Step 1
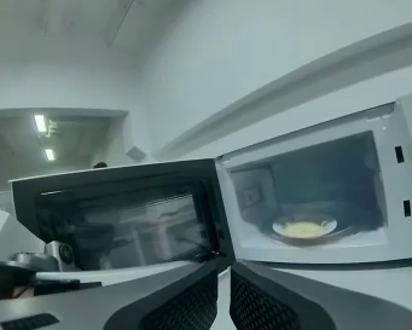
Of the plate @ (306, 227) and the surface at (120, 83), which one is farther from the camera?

The surface at (120, 83).

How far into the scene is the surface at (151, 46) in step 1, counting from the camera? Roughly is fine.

7 feet.

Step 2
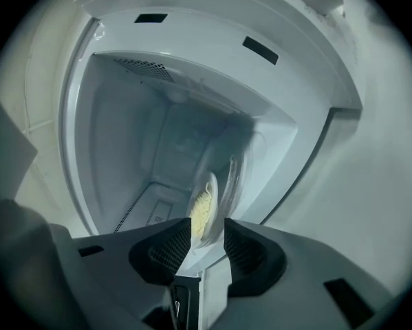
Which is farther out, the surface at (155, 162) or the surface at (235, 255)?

The surface at (155, 162).

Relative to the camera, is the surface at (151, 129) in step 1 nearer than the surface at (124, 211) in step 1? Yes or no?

No.

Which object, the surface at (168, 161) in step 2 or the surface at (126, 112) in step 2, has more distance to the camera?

The surface at (168, 161) in step 2.

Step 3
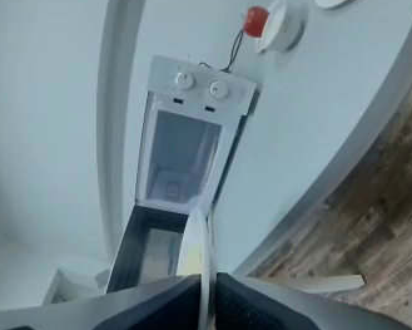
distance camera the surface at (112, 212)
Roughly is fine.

6 feet.

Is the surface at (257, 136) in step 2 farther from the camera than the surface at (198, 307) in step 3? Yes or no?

Yes.

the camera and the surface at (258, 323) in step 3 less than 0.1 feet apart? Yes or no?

No.

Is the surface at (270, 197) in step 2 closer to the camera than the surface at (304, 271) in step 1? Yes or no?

Yes.

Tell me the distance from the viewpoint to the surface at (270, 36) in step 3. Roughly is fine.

1 foot.

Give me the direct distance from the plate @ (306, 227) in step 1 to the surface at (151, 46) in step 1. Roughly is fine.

8 feet.

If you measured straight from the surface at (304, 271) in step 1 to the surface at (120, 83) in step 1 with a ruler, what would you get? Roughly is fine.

9 feet.

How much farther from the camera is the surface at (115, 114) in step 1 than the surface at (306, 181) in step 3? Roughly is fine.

7 feet.

